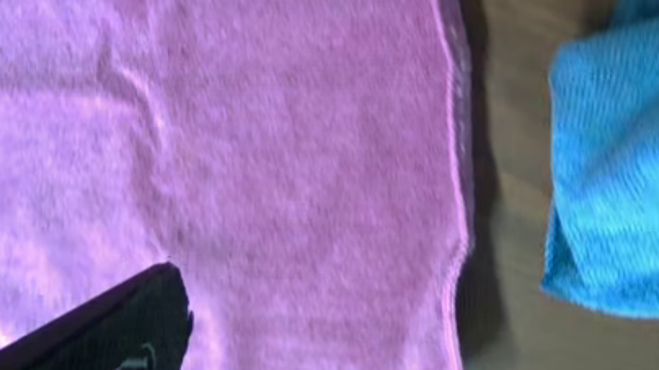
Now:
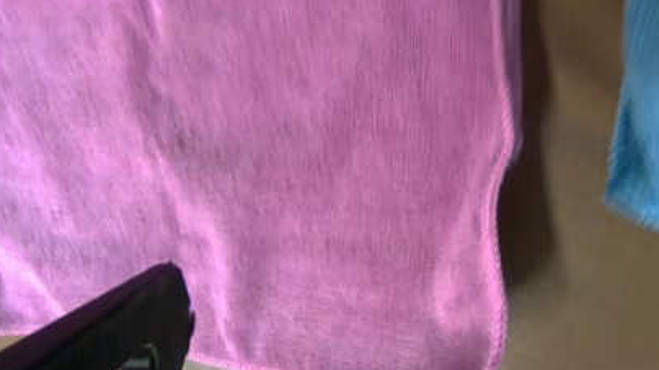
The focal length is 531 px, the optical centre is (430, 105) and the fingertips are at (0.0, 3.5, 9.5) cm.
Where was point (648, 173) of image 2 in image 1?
[576, 265]
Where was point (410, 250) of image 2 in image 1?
[383, 326]
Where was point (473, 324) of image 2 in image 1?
out of view
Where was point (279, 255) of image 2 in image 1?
[268, 333]
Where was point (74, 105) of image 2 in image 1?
[79, 202]
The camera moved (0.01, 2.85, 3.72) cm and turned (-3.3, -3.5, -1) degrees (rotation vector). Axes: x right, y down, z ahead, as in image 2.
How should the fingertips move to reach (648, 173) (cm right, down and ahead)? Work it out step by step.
Match in image 1: (576, 265)
Lens distortion: small
Without the rotation = (576, 265) rotated by (3.3, 3.5, 1) degrees = (606, 238)
Parallax in y = 238 - 173 = 65 px
Pixels from centre = 238 - 105 = 133 px
Depth = (focal length · move down - pixels from centre · move ahead) / parallax = (531 · 2.85 - 133 · 3.72) / 65 = (1513.35 - 494.76) / 65 = 1018.59 / 65 = 15.7 cm
Right of the camera = (x - centre x) · depth / focal length = (648 - 430) · 15.7 / 531 = 6.4 cm
Down from the camera = (y - centre y) · depth / focal length = (173 - 105) · 15.7 / 531 = 2.0 cm
From the fingertips = (right, down, depth) - fingertips = (6.4, 2.0, 15.7) - (0.0, 3.5, 9.5) = (6.4, -1.5, 6.2) cm
Between the fingers? no
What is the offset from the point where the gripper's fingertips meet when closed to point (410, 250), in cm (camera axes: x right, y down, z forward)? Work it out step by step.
Match in image 1: (383, 326)
Lens distortion: small
Without the rotation = (383, 326) rotated by (3.3, 3.5, 1) degrees = (413, 290)
Parallax in y = 290 - 250 = 40 px
Pixels from centre = 290 - 105 = 185 px
Depth = (focal length · move down - pixels from centre · move ahead) / parallax = (531 · 2.85 - 185 · 3.72) / 40 = (1513.35 - 688.2) / 40 = 825.15 / 40 = 20.6 cm
Right of the camera = (x - centre x) · depth / focal length = (410 - 430) · 20.6 / 531 = -0.8 cm
Down from the camera = (y - centre y) · depth / focal length = (250 - 105) · 20.6 / 531 = 5.6 cm
From the fingertips = (right, down, depth) - fingertips = (-0.8, 5.6, 20.6) - (0.0, 3.5, 9.5) = (-0.8, 2.1, 11.1) cm
Between the fingers? no
